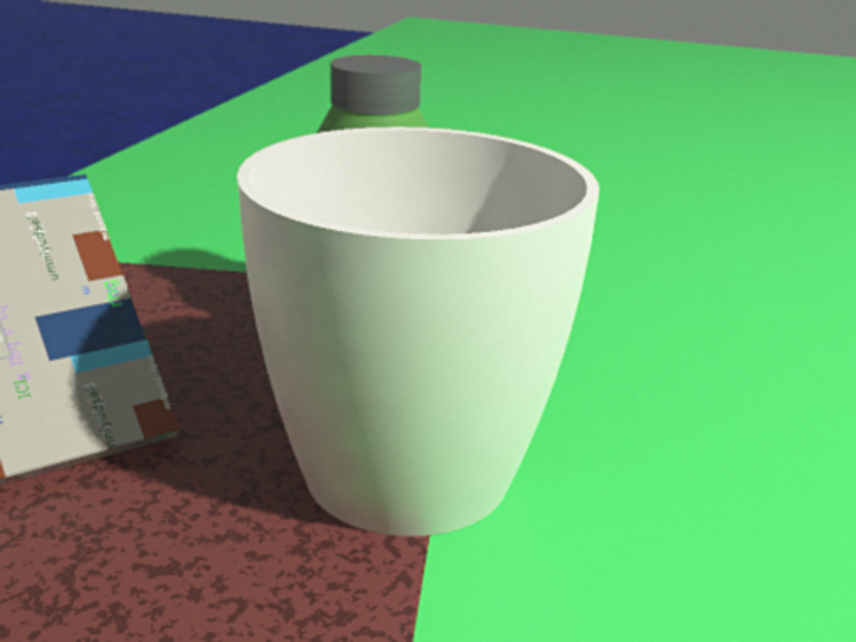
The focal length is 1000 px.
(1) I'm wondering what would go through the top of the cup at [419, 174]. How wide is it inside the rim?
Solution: 86 millimeters
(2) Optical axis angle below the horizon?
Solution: 26 deg
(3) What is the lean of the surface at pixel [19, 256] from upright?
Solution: 52 deg
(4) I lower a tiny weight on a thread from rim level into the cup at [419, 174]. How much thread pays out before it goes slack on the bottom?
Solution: 86 millimeters
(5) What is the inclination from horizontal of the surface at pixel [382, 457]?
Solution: 77 deg
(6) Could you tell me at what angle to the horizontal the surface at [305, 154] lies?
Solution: 88 deg
